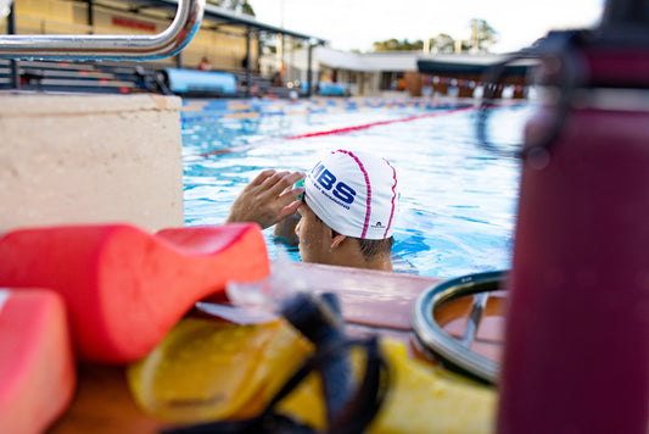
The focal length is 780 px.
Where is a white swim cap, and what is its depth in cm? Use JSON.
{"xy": [353, 194], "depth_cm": 162.1}
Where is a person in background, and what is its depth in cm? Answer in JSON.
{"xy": [329, 209], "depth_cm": 162.6}
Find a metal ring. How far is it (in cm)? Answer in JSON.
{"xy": [445, 340], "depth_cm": 108.7}
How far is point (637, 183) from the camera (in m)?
0.94
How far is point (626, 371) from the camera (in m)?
0.95
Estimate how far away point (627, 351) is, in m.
0.95
